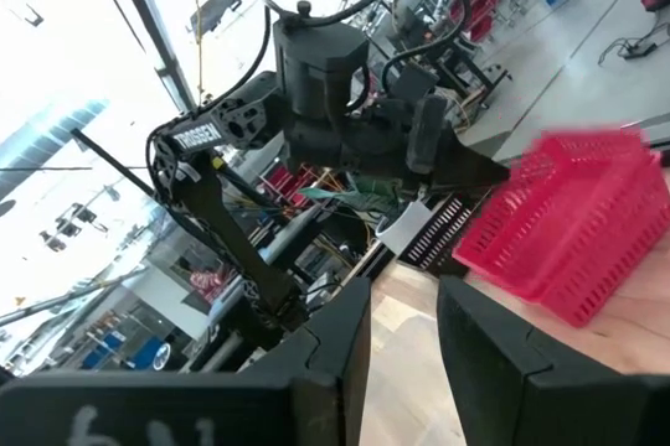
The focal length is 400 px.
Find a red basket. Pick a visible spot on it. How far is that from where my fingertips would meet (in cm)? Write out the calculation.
Where the fingertips would meet: pixel (406, 294), depth ≈ 10.9 cm
Red basket: pixel (592, 227), depth ≈ 29.3 cm
Forward = object depth - fingertip depth = 29.3 - 10.9 = 18.4 cm
Right of the fingertips ≈ 15.4 cm
Down from the fingertips ≈ -1.8 cm
Straight-line distance = √(forward² + right² + down²) = √(18.4² + 15.4² + (-1.8)²) = 24.1 cm
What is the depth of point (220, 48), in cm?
351.3
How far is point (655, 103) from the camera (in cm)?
223.4
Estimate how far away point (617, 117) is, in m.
2.40
